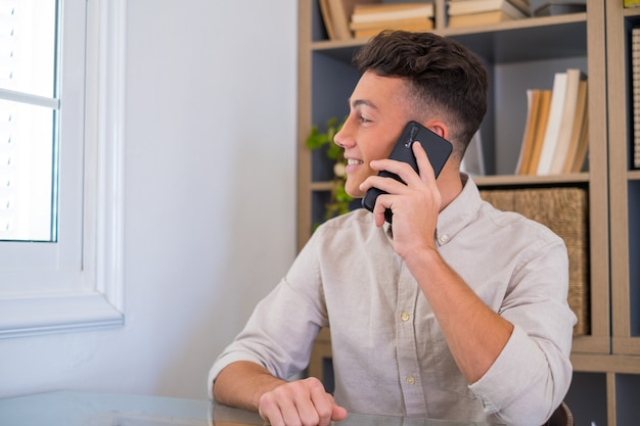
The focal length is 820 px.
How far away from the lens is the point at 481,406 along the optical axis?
57.3 inches

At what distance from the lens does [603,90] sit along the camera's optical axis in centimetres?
197

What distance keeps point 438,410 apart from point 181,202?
720 millimetres

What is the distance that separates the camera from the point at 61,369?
1513 millimetres

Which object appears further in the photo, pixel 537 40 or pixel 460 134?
pixel 537 40

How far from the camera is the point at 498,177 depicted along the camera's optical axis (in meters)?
2.10

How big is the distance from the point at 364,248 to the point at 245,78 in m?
0.66

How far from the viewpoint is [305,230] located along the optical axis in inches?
89.7

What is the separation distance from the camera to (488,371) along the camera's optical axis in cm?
125

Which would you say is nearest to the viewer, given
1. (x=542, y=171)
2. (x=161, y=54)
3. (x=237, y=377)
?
(x=237, y=377)

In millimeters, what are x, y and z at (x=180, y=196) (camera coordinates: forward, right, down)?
(1812, -307, -36)

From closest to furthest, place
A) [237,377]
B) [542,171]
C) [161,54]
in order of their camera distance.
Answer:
[237,377] → [161,54] → [542,171]

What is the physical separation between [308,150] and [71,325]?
959 mm

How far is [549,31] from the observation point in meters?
2.12

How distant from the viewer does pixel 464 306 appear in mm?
1290

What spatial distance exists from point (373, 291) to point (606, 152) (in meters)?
0.76

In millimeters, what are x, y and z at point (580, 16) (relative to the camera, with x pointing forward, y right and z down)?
(2021, 638, -481)

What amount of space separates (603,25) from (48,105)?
1.30m

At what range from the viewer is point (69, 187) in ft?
5.17

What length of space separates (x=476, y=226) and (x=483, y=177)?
1.99 ft

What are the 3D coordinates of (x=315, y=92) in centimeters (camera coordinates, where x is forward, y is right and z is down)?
(233, -1, -34)

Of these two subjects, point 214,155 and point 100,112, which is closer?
point 100,112

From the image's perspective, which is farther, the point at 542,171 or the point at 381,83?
the point at 542,171
